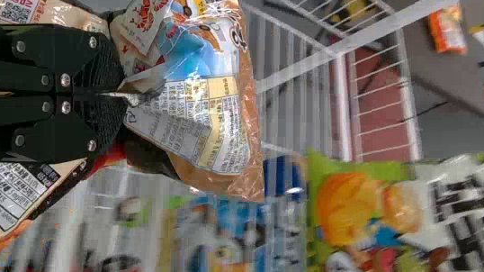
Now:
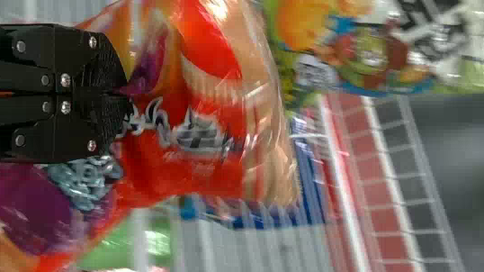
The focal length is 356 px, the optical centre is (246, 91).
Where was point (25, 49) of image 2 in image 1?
on the gripper
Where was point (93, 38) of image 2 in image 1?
on the gripper
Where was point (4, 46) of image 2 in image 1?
on the gripper
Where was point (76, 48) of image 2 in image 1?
on the gripper
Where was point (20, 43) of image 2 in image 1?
on the gripper
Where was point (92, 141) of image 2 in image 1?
on the gripper
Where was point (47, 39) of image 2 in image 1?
on the gripper
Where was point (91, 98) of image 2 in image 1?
on the gripper
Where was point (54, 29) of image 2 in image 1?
on the gripper
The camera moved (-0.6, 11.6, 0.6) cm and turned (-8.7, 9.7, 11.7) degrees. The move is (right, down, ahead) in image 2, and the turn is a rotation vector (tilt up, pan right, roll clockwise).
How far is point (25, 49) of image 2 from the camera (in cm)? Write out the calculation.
In image 1: it moves with the camera, so can't triangulate
Depth ≈ 11.5 cm
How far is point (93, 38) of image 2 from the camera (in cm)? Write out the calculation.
In image 1: it moves with the camera, so can't triangulate
Depth ≈ 15.1 cm
